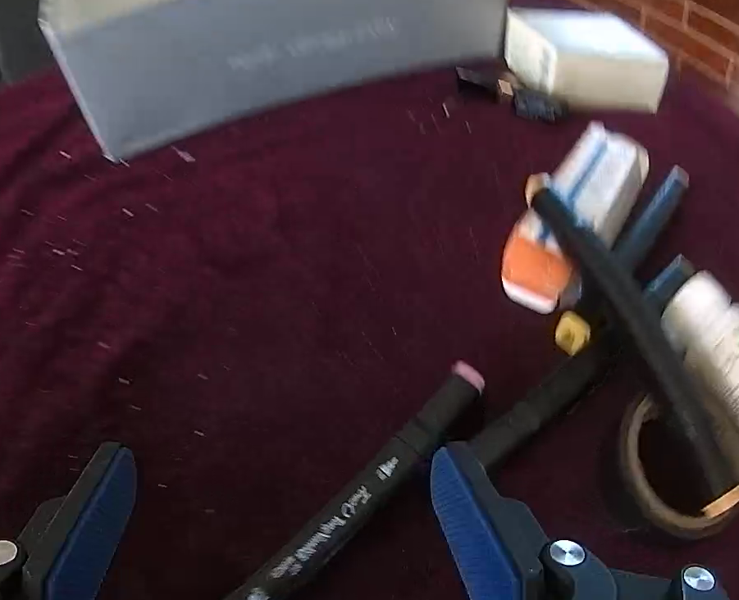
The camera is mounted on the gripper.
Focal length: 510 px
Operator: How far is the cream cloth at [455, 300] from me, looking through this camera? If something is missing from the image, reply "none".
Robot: none
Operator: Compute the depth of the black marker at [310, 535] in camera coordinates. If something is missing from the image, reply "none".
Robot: 132 mm.
